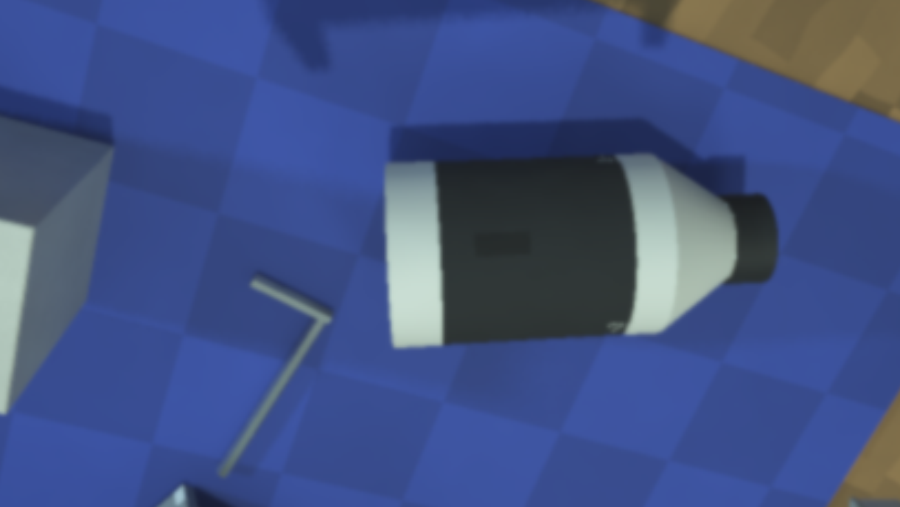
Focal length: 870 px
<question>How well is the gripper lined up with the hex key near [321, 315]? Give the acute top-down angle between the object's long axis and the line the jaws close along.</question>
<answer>55 deg</answer>
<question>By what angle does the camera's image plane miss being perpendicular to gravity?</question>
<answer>25 deg</answer>
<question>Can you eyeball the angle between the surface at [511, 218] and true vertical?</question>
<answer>47 deg</answer>
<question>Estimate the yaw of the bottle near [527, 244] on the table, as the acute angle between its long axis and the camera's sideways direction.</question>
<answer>1 deg</answer>
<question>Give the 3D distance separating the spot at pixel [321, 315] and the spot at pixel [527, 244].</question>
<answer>0.10 metres</answer>
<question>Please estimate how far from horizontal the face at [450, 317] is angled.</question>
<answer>17 deg</answer>
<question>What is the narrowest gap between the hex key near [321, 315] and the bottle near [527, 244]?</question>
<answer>0.03 metres</answer>
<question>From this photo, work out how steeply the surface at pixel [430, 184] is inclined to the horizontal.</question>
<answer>70 deg</answer>
